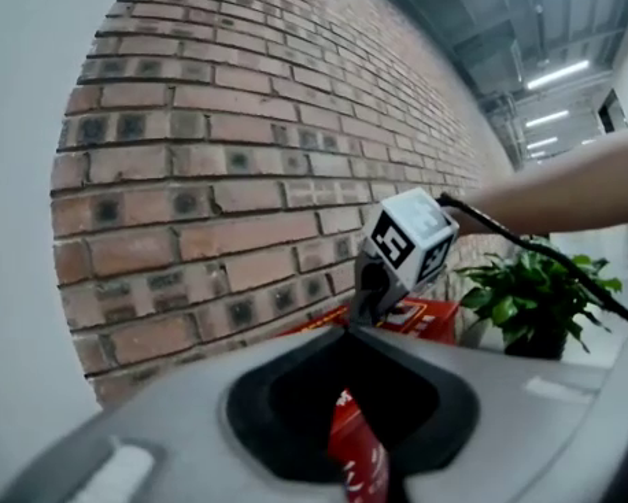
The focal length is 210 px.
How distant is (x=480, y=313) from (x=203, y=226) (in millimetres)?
904

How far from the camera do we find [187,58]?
0.821ft

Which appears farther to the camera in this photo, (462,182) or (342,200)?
(462,182)

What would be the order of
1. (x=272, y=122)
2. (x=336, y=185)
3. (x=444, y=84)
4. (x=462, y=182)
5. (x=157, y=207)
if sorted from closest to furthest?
(x=157, y=207) < (x=272, y=122) < (x=336, y=185) < (x=462, y=182) < (x=444, y=84)

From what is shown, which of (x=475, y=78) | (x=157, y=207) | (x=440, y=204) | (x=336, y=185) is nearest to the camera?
(x=440, y=204)

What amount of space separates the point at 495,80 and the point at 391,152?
3.063 meters

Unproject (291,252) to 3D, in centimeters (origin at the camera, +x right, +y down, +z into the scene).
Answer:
(-4.0, 0.3, 36.6)

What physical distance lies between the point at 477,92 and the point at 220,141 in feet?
12.058

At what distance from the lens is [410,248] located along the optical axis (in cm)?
18.1

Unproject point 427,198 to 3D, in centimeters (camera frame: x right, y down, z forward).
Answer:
(12.4, -5.7, 20.1)

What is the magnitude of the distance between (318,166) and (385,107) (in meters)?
0.420

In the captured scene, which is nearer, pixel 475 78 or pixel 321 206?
pixel 321 206

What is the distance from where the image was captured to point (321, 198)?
0.406m

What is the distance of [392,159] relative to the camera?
21.96 inches

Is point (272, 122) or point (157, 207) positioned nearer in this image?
point (157, 207)

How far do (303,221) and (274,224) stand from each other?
5.9 cm

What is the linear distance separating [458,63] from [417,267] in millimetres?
3120

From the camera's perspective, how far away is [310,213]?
0.390m

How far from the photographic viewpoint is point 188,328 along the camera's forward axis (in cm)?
27.0

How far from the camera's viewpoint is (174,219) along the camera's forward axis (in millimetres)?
264

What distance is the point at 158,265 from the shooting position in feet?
0.827

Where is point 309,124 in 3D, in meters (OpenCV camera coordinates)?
(-0.015, -0.274, 0.395)

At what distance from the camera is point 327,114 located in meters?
0.424
